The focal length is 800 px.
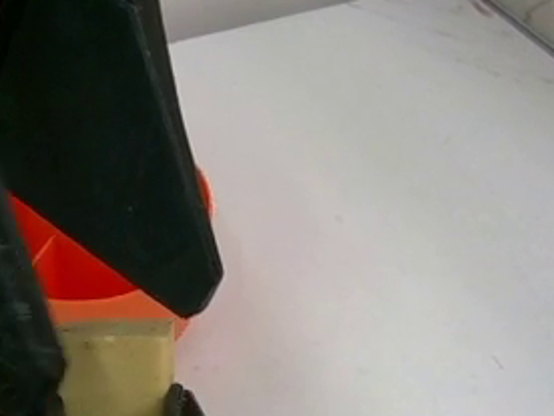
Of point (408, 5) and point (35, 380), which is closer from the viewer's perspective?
point (35, 380)

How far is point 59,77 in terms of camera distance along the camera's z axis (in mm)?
174

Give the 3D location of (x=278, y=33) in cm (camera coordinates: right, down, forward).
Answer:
(-0.2, -15.7, 75.3)

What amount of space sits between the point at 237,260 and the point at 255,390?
10.5 cm

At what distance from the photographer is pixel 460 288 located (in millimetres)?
556

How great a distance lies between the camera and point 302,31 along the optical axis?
0.76 meters

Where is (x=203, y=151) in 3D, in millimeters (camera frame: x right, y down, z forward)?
(-58, -43, 623)

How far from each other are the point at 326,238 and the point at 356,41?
254mm

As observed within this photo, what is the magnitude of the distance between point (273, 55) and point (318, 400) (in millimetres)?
354

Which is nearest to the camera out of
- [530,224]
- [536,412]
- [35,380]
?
[35,380]

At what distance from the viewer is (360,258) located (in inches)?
22.18

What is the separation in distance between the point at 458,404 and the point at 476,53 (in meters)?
0.39

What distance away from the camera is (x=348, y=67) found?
0.73 metres

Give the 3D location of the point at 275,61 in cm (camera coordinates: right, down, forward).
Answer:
(-0.4, -12.6, 72.1)

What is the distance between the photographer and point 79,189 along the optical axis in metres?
0.18

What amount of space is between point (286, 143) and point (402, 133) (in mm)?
97

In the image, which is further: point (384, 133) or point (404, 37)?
point (404, 37)

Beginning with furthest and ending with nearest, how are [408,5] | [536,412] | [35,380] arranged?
[408,5] → [536,412] → [35,380]

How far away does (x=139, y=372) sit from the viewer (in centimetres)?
13.6

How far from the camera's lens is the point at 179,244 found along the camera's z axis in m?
0.17

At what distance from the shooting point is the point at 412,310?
53.7cm

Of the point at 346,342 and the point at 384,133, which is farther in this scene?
the point at 384,133

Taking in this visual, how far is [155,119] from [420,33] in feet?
2.11
